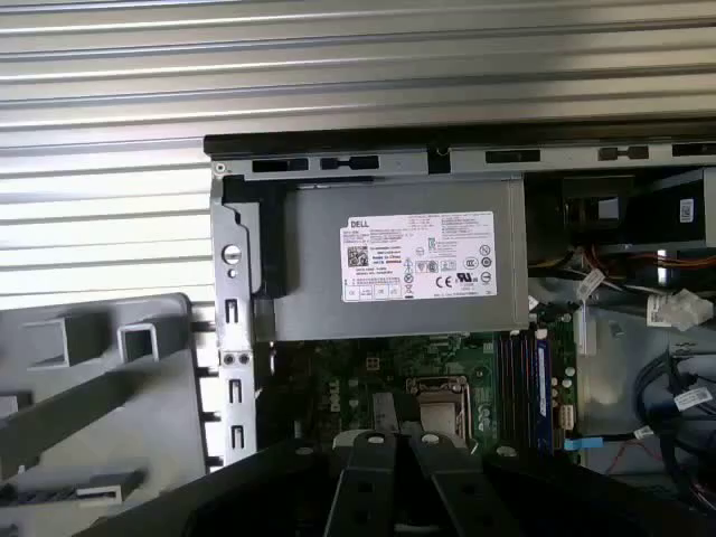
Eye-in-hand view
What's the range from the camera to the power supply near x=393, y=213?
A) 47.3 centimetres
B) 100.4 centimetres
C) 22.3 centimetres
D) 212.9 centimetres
C
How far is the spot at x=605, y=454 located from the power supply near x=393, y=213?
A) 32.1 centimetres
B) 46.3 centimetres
A
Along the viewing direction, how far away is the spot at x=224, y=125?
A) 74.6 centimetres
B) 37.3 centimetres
B
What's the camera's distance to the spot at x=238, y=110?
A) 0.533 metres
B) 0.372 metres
B
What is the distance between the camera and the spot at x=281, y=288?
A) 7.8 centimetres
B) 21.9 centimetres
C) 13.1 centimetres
B
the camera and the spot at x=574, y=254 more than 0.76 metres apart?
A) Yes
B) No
B
